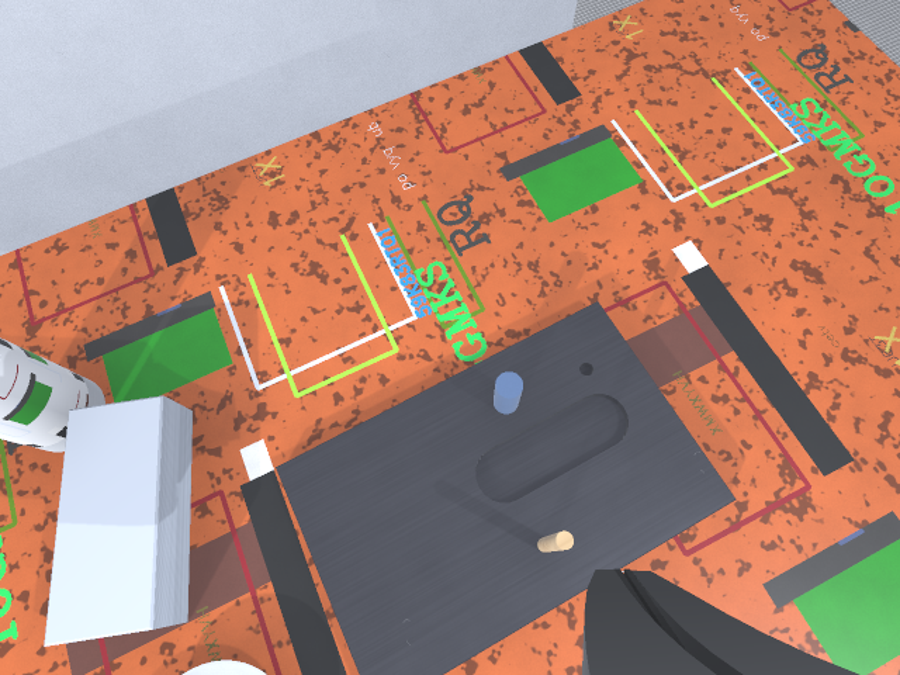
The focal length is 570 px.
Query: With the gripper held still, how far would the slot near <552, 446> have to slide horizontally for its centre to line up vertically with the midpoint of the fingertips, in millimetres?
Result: 65 mm
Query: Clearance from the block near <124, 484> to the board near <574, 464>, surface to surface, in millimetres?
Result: 49 mm
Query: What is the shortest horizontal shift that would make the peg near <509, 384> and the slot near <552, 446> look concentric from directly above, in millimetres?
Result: 33 mm
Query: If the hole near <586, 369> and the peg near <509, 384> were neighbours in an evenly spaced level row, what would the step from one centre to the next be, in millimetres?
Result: 47 mm
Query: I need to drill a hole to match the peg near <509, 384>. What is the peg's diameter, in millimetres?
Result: 13 mm
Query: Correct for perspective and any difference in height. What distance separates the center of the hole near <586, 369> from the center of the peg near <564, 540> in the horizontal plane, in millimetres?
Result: 93 mm
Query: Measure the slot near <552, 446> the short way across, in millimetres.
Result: 29 mm
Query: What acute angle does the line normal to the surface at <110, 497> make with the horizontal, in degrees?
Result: 90 degrees
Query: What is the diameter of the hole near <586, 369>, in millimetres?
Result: 7 mm
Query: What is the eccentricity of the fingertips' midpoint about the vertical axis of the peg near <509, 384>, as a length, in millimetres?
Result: 88 mm
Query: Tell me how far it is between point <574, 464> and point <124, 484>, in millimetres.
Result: 221 mm
